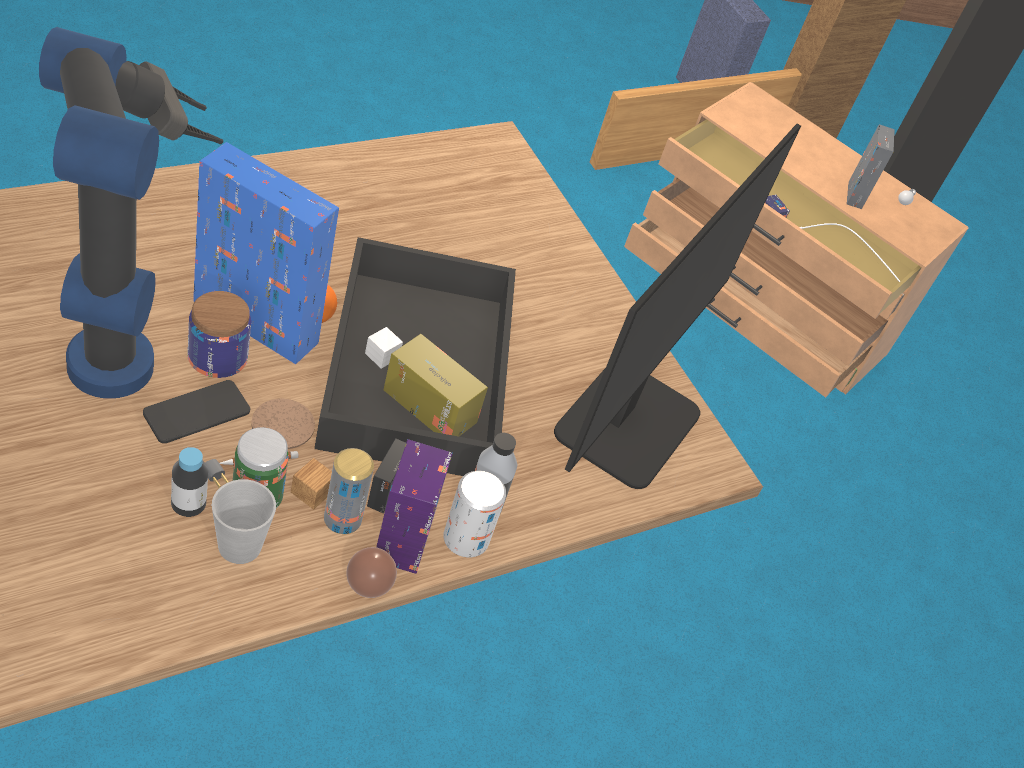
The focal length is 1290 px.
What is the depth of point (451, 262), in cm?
207.6
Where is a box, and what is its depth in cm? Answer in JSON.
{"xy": [413, 503], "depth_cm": 164.8}
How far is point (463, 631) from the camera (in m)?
2.626
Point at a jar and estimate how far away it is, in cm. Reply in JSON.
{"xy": [262, 460], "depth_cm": 168.9}
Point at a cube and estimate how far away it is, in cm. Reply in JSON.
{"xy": [311, 483], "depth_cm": 177.0}
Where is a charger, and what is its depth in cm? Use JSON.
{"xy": [215, 471], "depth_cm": 177.8}
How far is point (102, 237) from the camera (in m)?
1.645
